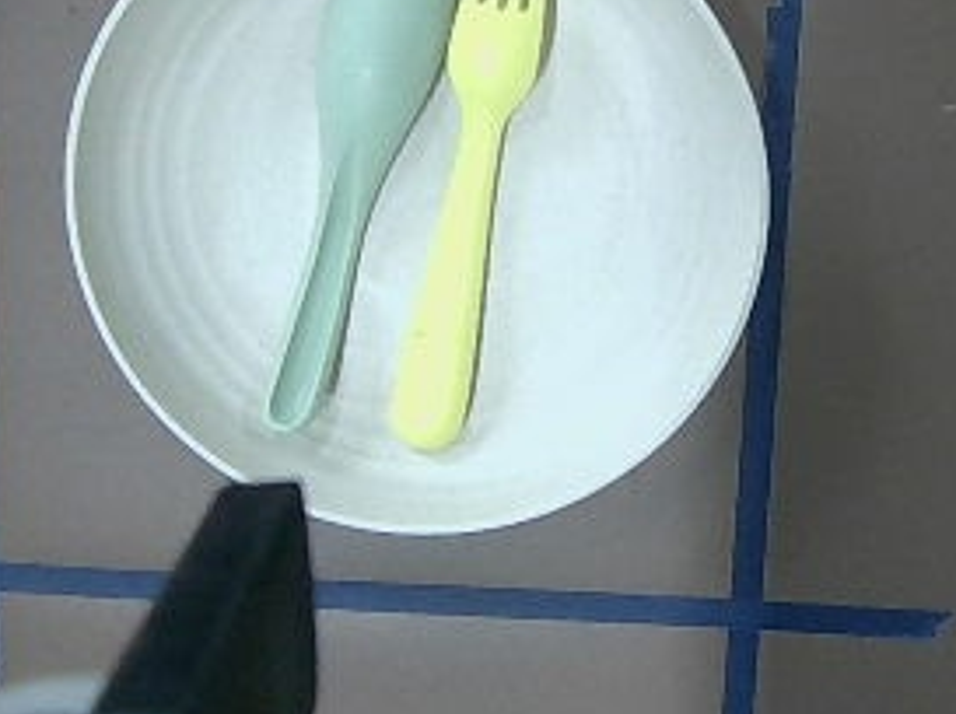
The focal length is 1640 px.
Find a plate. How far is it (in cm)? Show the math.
Position in the image: (632, 204)
Edge pixels: (68, 192), (768, 192)
Size in pixels = 768 - 68 = 700 px
True size ≈ 20.0 cm
Distance = focal length × true size / size in pixels = 1640 × 20.0 / 700 = 46.9 cm
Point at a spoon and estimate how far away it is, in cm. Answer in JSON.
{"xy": [383, 43], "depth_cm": 46.1}
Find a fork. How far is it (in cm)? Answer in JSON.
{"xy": [499, 29], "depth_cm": 46.2}
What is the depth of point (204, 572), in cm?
12.6
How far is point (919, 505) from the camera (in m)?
0.504
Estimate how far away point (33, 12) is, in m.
0.479
